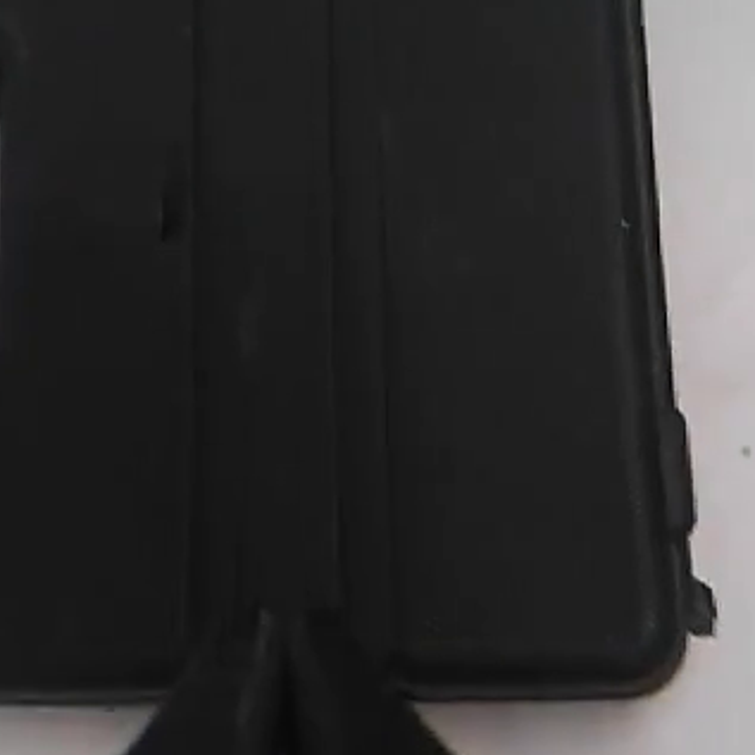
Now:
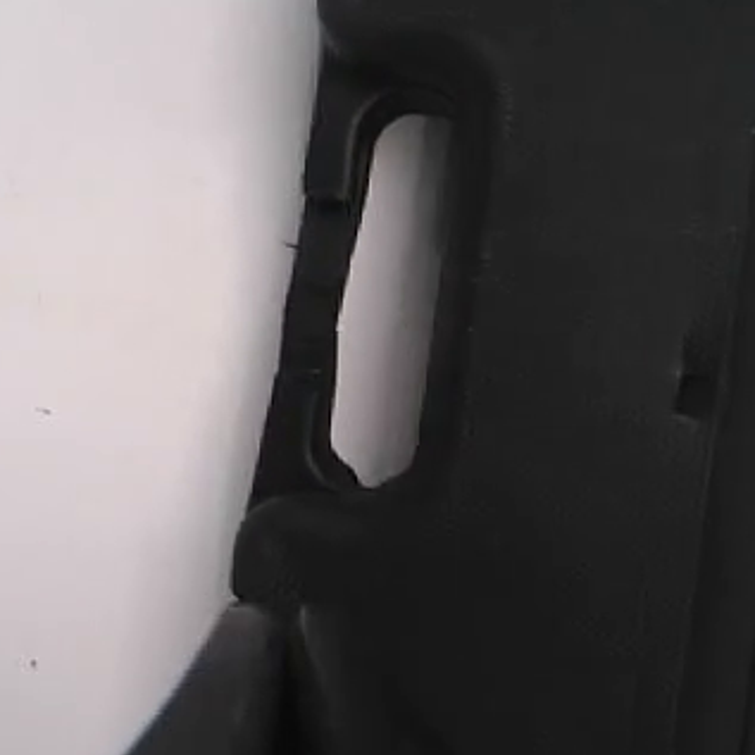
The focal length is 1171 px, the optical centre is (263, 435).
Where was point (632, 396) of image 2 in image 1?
[130, 240]
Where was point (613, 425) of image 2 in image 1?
[120, 264]
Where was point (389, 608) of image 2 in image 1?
out of view
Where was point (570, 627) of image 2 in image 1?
[109, 423]
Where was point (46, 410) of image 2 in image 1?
out of view
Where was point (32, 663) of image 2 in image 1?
out of view
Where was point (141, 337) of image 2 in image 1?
out of view
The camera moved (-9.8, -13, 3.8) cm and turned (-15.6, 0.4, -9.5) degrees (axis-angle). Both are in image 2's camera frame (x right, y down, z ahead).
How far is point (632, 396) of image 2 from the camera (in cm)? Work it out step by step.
Match in image 1: (130, 240)
Lens distortion: small
Corrected for the turn = (130, 240) rotated by (15.6, -0.4, 9.5) degrees = (174, -134)
Disparity in y = -134 − 396 = -530 px
Pixels from centre = -134 − 435 = -569 px
Depth = (focal length × move down − pixels from centre × move ahead) ÷ disparity = (1171 × (-13) − (-569) × 3.8) ÷ (-530) = (-15223 − (-2162.2)) ÷ (-530) = -13060.8 ÷ (-530) = 24.6 cm
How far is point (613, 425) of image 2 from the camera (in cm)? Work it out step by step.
Match in image 1: (120, 264)
Lens distortion: small
Corrected for the turn = (120, 264) rotated by (15.6, -0.4, 9.5) degrees = (160, -108)
Disparity in y = -108 − 425 = -533 px
Pixels from centre = -108 − 435 = -543 px
Depth = (focal length × move down − pixels from centre × move ahead) ÷ disparity = (1171 × (-13) − (-543) × 3.8) ÷ (-533) = (-15223 − (-2063.4)) ÷ (-533) = -13159.6 ÷ (-533) = 24.7 cm
